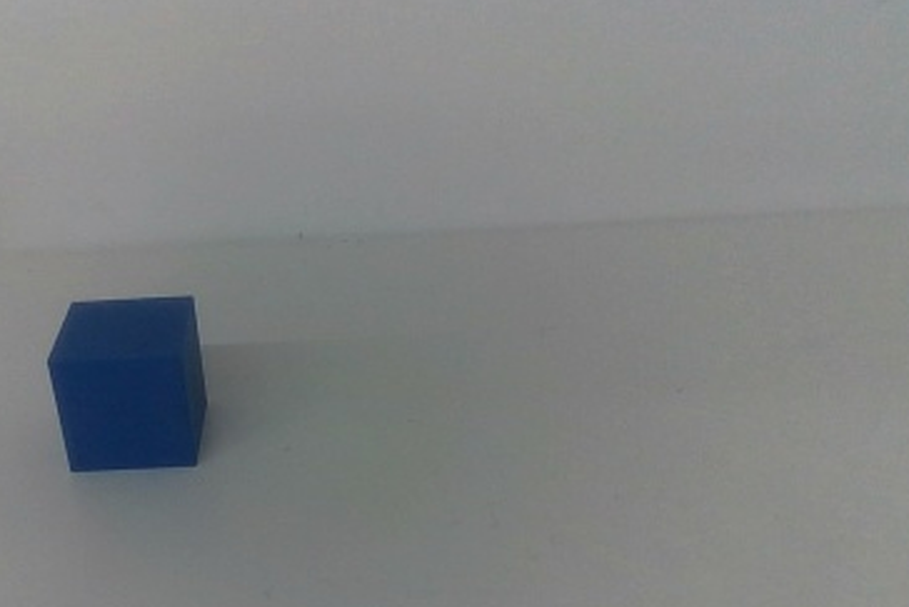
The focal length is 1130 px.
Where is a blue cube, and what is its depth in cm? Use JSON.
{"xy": [126, 350], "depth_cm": 40.9}
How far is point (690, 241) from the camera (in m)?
0.589
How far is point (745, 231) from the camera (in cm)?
59.4
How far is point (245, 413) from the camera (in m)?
0.470
